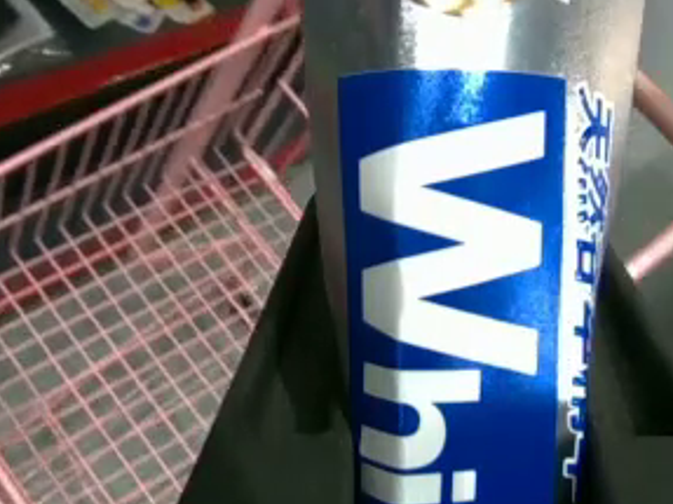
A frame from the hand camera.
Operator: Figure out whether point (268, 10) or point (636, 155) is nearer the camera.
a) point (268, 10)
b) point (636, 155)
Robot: a) point (268, 10)
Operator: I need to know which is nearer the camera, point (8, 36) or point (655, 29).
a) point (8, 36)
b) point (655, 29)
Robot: a) point (8, 36)
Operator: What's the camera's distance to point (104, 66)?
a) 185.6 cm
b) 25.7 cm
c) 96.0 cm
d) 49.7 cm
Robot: c) 96.0 cm
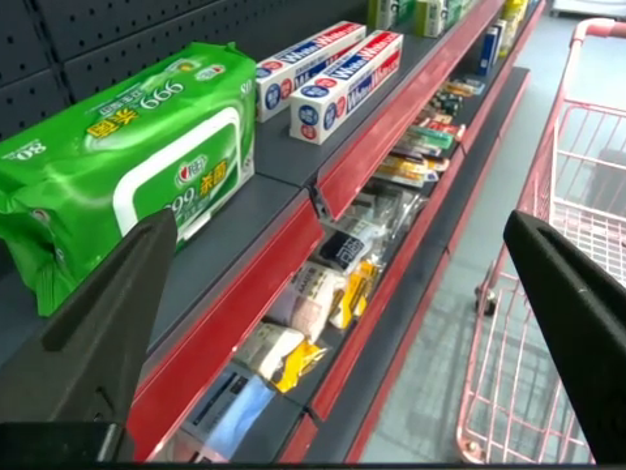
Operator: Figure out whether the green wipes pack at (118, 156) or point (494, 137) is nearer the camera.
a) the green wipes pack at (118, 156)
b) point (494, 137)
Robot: a) the green wipes pack at (118, 156)
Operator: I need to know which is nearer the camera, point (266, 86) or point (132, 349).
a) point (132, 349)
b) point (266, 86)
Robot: a) point (132, 349)
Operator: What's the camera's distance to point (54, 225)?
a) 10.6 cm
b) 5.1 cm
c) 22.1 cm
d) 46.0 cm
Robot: c) 22.1 cm
